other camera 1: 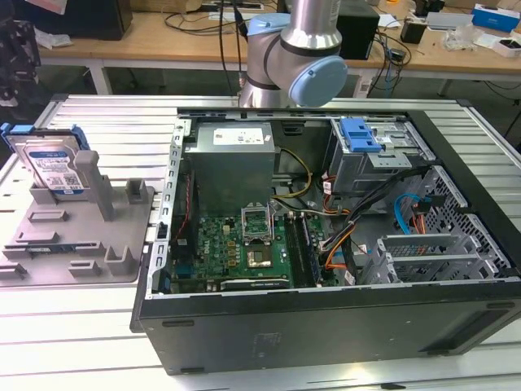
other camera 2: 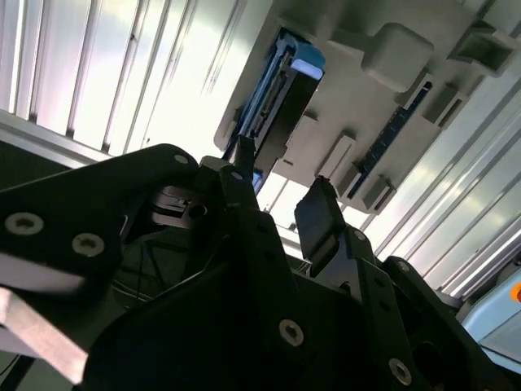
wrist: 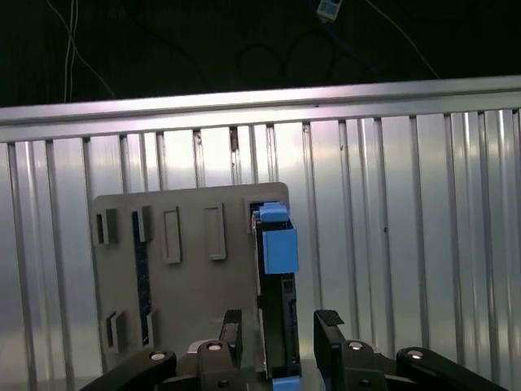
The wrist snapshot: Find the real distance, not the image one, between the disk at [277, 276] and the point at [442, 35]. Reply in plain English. Roughly 135.6 centimetres in a straight line.
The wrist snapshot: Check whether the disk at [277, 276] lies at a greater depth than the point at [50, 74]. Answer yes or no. No
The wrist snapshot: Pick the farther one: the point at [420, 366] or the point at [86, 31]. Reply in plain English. The point at [86, 31] is farther.
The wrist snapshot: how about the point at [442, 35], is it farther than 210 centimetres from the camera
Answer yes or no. No
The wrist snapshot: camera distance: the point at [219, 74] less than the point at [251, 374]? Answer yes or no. No
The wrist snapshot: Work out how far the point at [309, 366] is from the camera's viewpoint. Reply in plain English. Somewhere near 35.9 centimetres.
